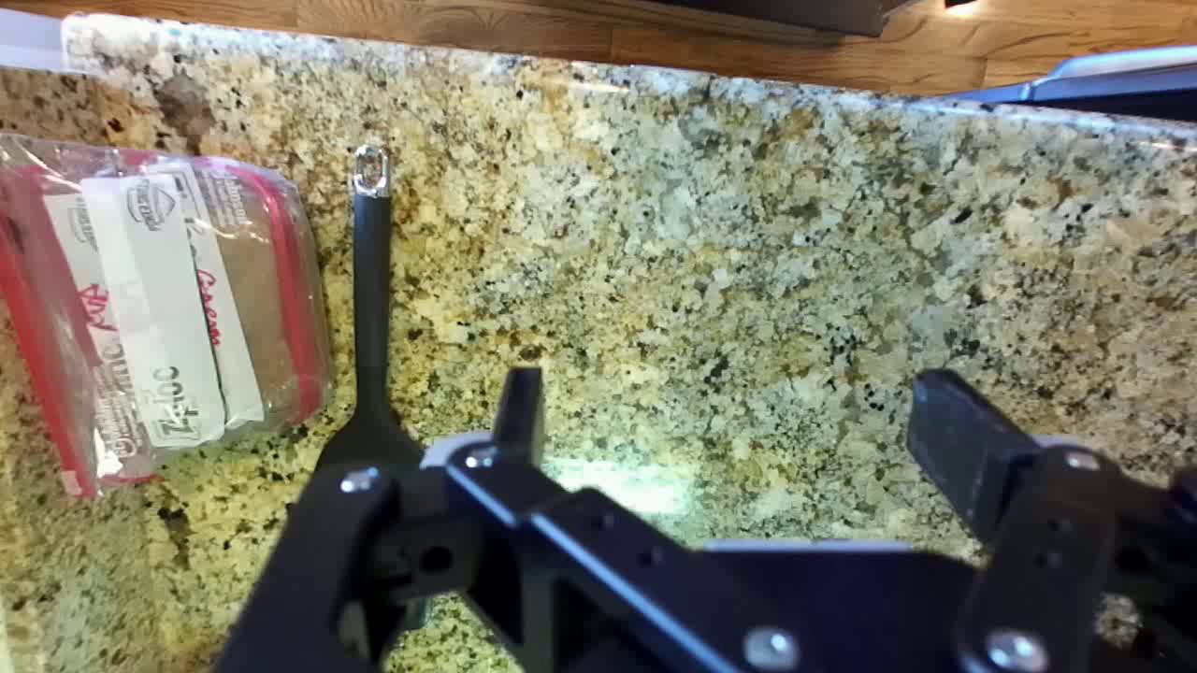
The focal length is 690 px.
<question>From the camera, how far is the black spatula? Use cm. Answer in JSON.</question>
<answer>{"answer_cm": 47}</answer>
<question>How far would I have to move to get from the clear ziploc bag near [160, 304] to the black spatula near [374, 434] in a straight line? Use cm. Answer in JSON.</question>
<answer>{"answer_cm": 15}</answer>
